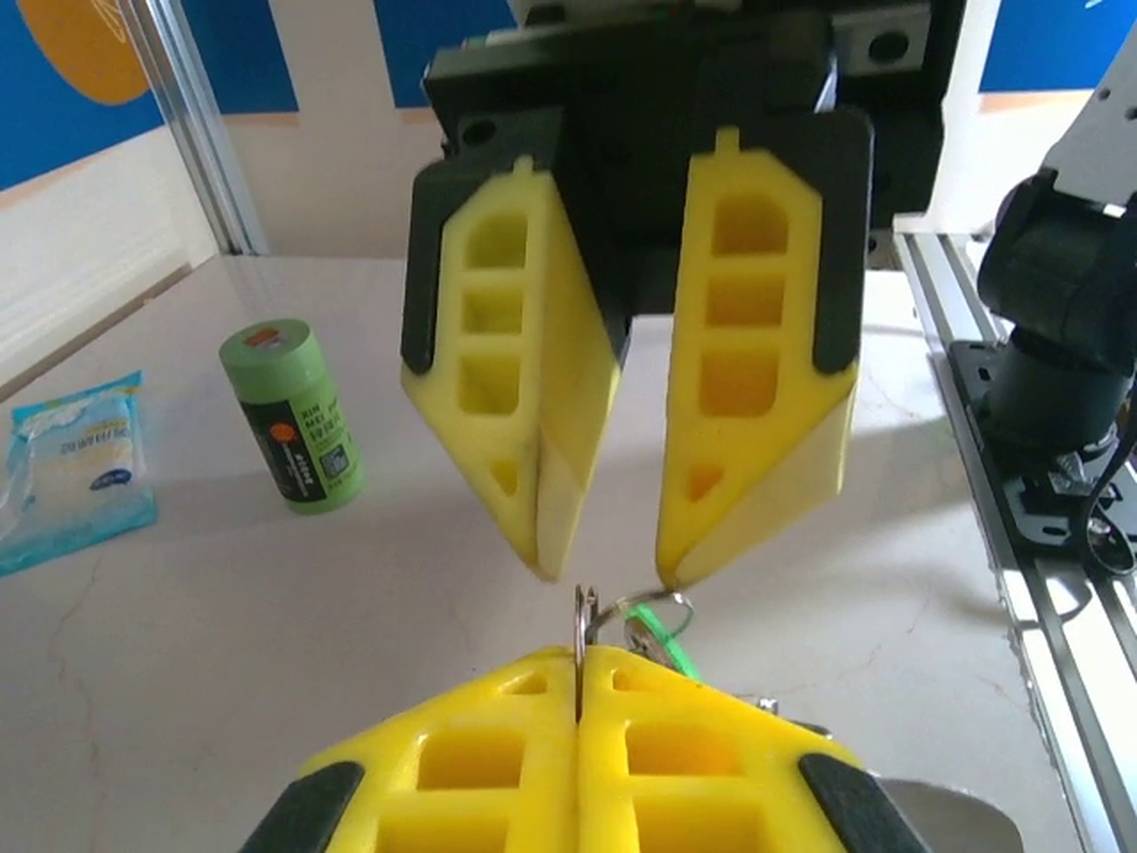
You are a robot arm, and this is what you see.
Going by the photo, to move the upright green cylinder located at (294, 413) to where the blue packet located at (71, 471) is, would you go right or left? Left
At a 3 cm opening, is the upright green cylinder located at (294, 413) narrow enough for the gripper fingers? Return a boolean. False
